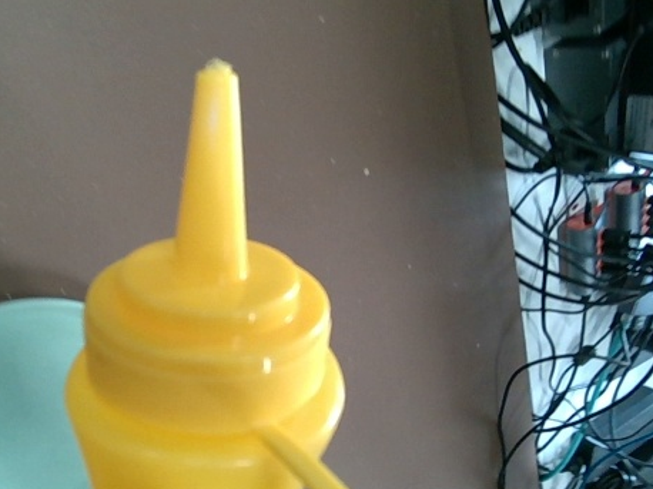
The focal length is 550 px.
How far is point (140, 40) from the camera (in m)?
0.33
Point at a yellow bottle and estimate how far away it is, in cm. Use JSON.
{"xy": [207, 327], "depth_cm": 7.5}
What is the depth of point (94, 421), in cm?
7.8
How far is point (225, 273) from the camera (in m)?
0.08
